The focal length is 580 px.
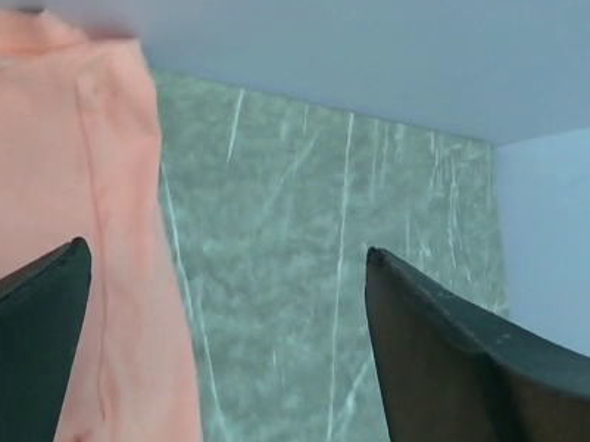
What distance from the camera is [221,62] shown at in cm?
41.3

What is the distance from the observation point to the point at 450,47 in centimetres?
43.2

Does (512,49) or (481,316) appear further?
(512,49)

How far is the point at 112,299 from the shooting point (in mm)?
359

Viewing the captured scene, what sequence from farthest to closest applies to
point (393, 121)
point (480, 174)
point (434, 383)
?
point (480, 174) > point (393, 121) > point (434, 383)

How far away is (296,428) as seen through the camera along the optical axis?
473mm

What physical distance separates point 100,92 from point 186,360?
0.623 ft

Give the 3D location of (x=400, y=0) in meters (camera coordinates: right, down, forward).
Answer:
(0.064, -0.133, 0.346)

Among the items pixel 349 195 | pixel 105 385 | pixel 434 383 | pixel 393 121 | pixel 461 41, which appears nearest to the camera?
pixel 434 383

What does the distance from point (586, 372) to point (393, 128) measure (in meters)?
0.574

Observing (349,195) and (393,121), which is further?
(393,121)

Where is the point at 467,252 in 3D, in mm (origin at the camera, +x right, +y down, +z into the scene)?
(210, 38, 730)

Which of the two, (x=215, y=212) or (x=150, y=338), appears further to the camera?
(x=215, y=212)

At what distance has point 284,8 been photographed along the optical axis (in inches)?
13.34

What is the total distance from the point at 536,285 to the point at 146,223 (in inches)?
24.07

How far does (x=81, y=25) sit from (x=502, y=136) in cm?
60.1

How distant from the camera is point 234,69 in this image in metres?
0.432

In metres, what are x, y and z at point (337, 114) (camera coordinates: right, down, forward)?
(0.041, -0.104, 0.560)

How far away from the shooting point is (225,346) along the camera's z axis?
16.79 inches

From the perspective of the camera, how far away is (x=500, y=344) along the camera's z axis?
0.089 meters

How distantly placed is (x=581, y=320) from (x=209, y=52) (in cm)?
62.5

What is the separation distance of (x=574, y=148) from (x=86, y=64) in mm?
661

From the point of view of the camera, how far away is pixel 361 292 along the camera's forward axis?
55.8 cm
